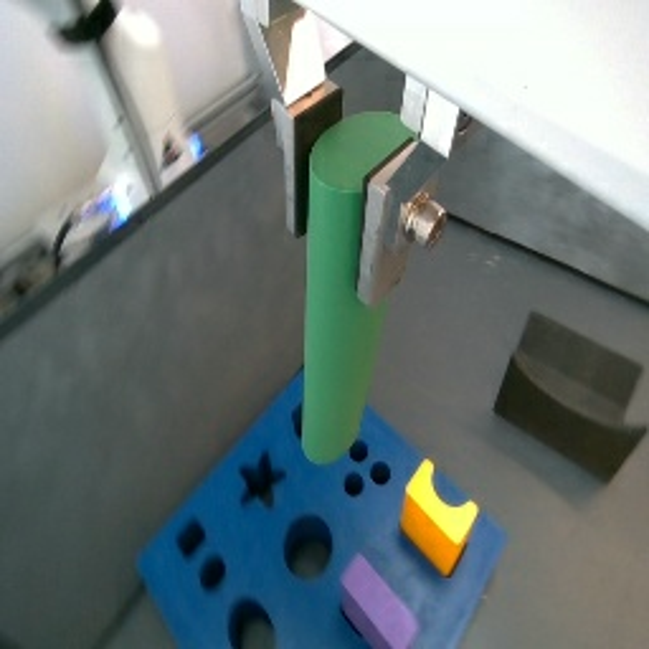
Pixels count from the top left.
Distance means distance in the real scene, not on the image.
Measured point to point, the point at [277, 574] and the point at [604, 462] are 329mm apart.
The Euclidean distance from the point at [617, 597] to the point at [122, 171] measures 701mm.
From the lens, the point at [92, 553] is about 357mm away.
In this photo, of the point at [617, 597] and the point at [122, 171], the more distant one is the point at [122, 171].
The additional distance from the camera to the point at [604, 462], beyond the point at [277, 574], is 59mm.
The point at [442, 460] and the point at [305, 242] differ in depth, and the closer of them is the point at [442, 460].
